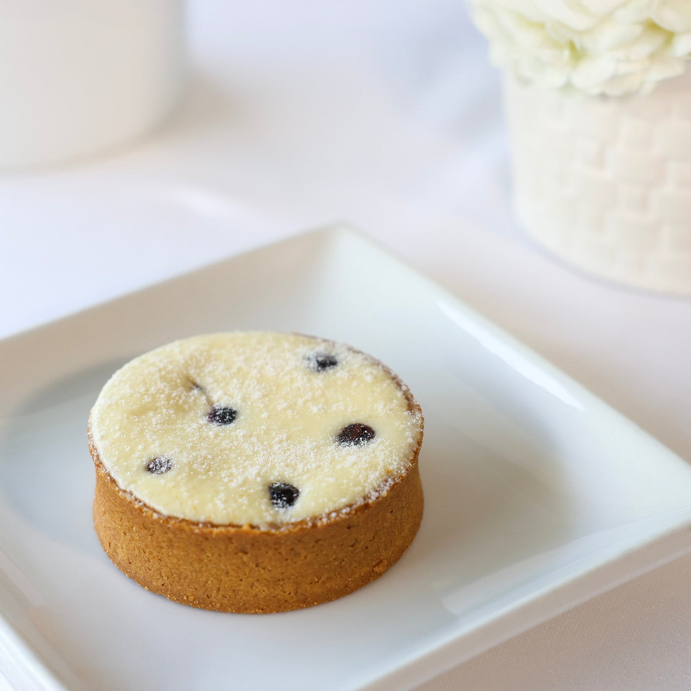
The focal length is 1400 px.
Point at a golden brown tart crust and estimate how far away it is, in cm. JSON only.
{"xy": [255, 549], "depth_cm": 33.0}
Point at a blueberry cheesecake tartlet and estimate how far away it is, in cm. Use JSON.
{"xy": [254, 470], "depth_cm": 33.5}
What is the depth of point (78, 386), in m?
0.397
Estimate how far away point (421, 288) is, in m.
0.420
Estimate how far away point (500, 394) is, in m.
0.388
